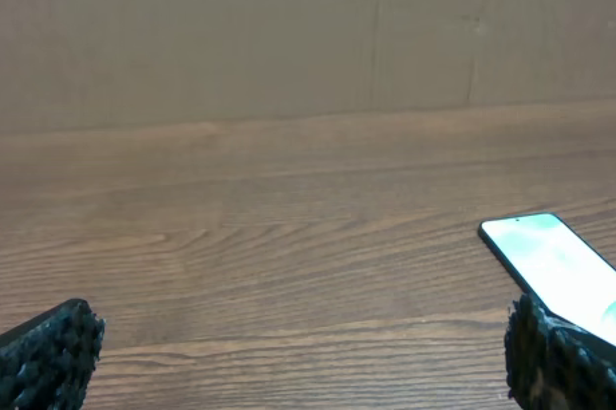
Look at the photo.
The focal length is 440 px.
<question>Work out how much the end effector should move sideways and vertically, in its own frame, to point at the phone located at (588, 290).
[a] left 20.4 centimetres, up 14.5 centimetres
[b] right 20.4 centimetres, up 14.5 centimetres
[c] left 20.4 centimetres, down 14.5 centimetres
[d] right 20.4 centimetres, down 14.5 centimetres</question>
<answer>d</answer>
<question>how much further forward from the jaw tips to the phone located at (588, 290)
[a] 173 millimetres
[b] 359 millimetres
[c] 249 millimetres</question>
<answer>a</answer>
